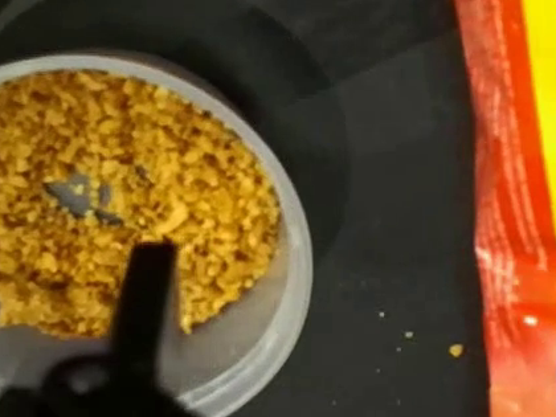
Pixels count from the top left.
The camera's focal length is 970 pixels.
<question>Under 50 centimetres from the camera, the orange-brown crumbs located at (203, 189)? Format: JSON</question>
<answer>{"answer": true}</answer>
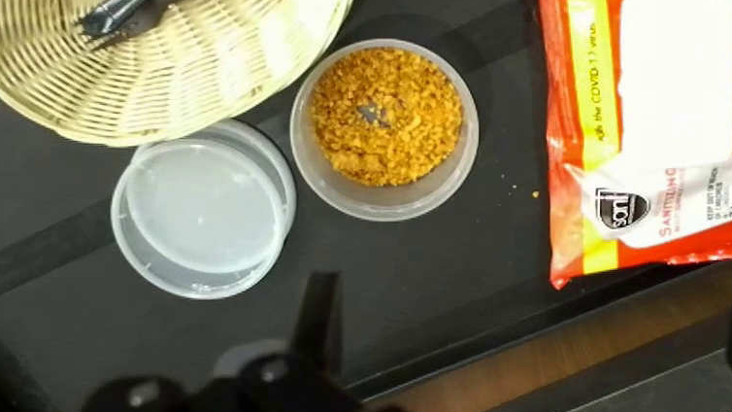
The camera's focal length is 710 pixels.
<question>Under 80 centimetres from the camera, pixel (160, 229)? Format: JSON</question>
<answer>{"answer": true}</answer>
